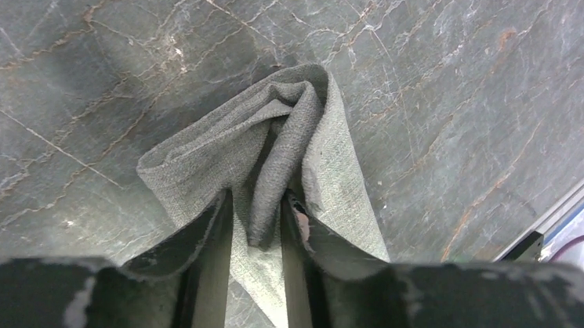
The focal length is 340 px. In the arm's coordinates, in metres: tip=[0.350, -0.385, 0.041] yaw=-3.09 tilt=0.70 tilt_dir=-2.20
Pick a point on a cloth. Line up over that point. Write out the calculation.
Cloth: pixel (275, 131)
Going straight down, the gripper lands at: (255, 194)
Error right in the image ~ 0.012 m
Error up in the image ~ 0.025 m
Image right, in the arm's axes = (cos(yaw), sin(yaw)) = (cos(-3.09), sin(-3.09)) = (-0.999, -0.052)
Image up, in the arm's axes = (-sin(yaw), cos(yaw)) = (0.052, -0.999)
Move = error right * image right + error up * image up = 0.012 * (-0.999, -0.052) + 0.025 * (0.052, -0.999) = (-0.011, -0.026) m
Target = tip + move = (0.350, -0.385) + (-0.011, -0.026) = (0.339, -0.411) m
Length of the move = sqrt((-0.011)**2 + (-0.026)**2) = 0.028 m
Lined up before the move (within 0.02 m)? 0.028 >= 0.02, so no
